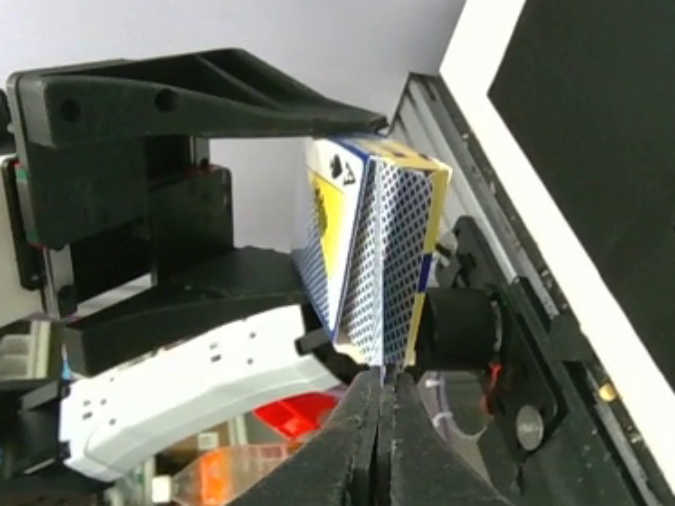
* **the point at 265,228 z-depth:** 81 centimeters
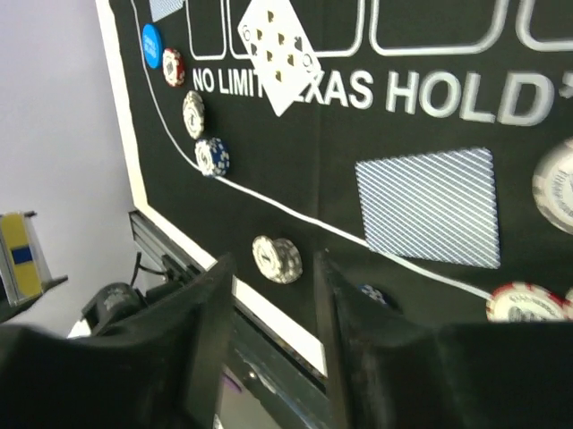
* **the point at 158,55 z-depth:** 43 centimeters
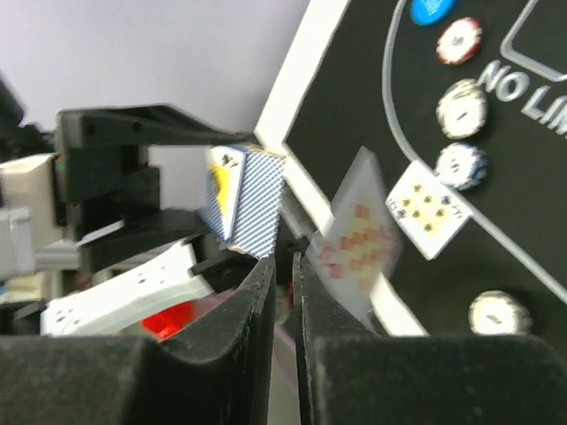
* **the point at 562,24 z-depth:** 31 centimeters
